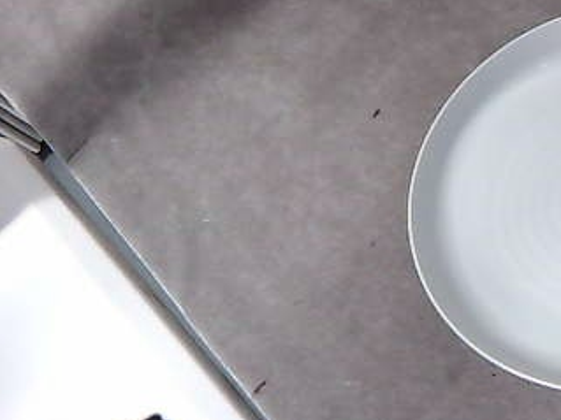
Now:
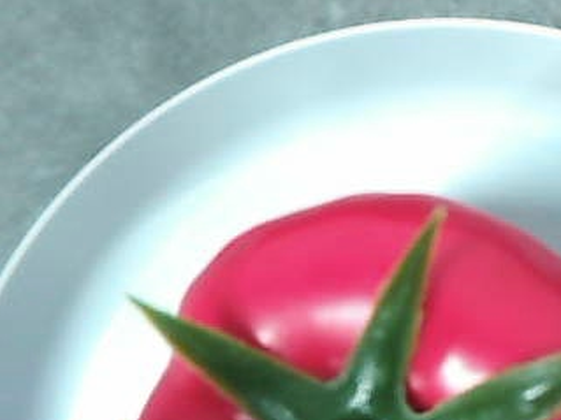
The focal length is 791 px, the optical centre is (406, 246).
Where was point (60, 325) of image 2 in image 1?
[451, 147]
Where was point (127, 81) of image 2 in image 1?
[470, 64]
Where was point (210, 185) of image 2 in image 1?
[509, 89]
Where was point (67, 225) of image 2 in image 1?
[455, 105]
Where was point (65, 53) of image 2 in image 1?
[444, 59]
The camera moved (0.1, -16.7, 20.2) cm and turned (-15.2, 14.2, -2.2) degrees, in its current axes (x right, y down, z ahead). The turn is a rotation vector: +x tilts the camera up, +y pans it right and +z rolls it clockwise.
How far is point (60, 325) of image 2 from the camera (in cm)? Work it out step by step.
Same point in image 1: (451, 147)
Lens distortion: small
With the camera's turn undone = (451, 147) rotated by (15.2, -14.2, 2.2) degrees = (256, -86)
Disparity in y = -86 − 325 = -411 px
Pixels from centre = -86 − 246 = -332 px
Depth = (focal length × move down − pixels from centre × move ahead) / disparity = (791 × (-16.7) − (-332) × 20.2) / (-411) = (-13209.7 − (-6706.4)) / (-411) = -6503.3 / (-411) = 15.8 cm
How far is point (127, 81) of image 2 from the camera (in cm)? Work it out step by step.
Same point in image 1: (470, 64)
Lens distortion: small
With the camera's turn undone = (470, 64) rotated by (15.2, -14.2, 2.2) degrees = (280, -183)
Disparity in y = -183 − 81 = -264 px
Pixels from centre = -183 − 246 = -429 px
Depth = (focal length × move down − pixels from centre × move ahead) / disparity = (791 × (-16.7) − (-429) × 20.2) / (-264) = (-13209.7 − (-8665.8)) / (-264) = -4543.9 / (-264) = 17.2 cm
